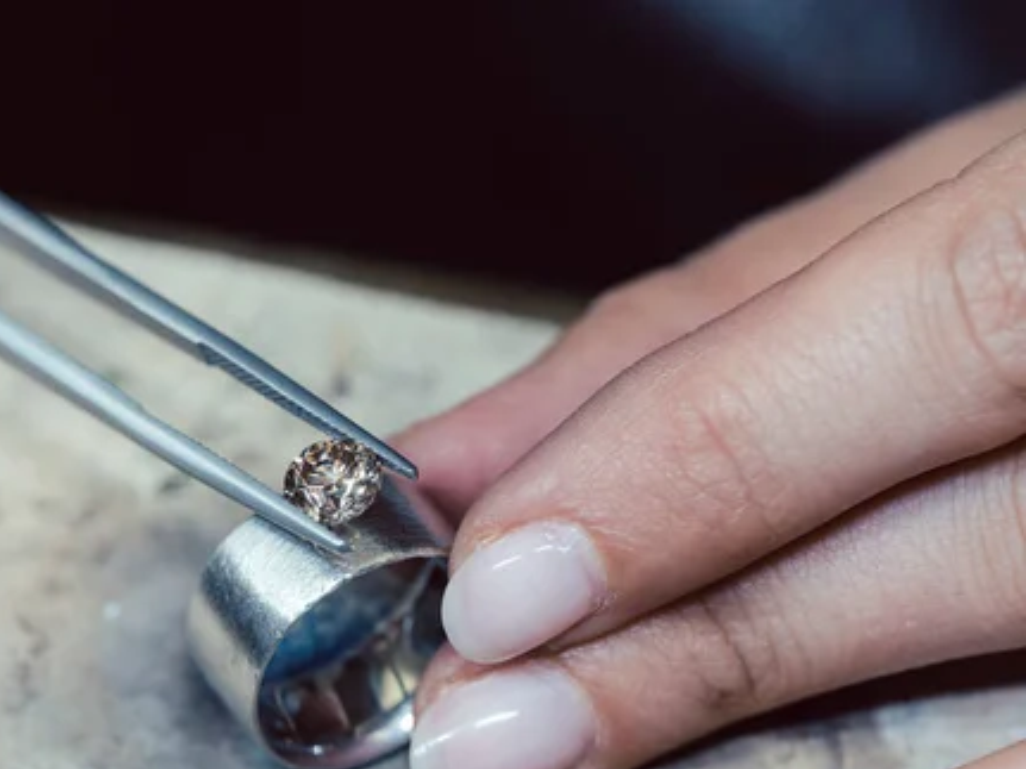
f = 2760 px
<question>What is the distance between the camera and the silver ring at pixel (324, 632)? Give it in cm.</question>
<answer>The camera is 20.1 cm from the silver ring at pixel (324, 632).</answer>
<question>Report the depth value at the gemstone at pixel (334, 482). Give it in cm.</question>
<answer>It's 18.2 cm away.</answer>
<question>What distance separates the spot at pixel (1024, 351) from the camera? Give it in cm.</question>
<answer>I'd say 17.2 cm.</answer>
